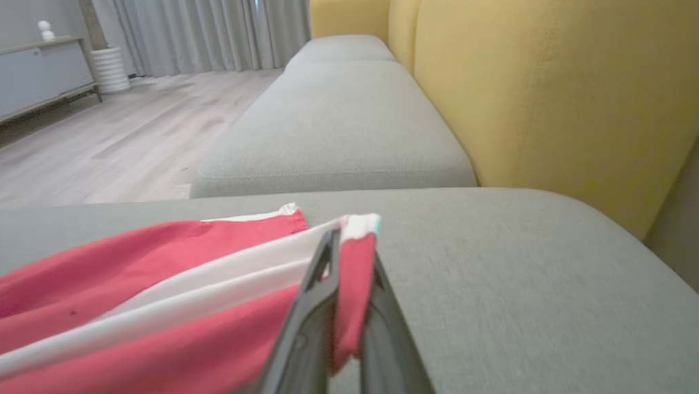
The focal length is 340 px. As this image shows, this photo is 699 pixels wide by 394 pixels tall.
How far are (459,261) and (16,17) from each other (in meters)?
3.481

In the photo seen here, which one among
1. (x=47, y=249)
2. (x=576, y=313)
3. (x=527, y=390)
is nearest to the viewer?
(x=527, y=390)

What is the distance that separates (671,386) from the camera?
0.223 meters

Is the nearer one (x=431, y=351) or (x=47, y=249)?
(x=431, y=351)

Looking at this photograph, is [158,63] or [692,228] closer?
[692,228]

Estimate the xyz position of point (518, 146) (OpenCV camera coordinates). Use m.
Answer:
(0.281, -0.083, 0.568)

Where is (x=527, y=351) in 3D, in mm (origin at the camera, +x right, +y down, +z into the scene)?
(132, 115, 245)

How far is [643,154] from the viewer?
1.756ft

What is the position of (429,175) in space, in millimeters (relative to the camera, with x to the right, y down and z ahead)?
(145, -39, 620)

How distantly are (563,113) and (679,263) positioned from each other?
34.7 centimetres

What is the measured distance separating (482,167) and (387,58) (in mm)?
1142

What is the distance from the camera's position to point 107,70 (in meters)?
2.845

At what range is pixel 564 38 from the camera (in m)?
0.472

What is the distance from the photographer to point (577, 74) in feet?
1.591

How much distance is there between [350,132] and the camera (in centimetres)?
70.7

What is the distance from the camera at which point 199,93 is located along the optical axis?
2.768 meters

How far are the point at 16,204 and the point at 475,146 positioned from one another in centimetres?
172.6

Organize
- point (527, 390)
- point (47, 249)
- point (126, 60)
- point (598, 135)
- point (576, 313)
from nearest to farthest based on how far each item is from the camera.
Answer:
point (527, 390), point (576, 313), point (47, 249), point (598, 135), point (126, 60)

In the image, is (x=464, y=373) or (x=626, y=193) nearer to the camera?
(x=464, y=373)

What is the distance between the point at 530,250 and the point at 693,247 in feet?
1.411

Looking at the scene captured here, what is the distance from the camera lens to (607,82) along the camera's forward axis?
0.484 m

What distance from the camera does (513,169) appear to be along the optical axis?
58.8cm

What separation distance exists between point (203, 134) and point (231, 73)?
1.882 metres
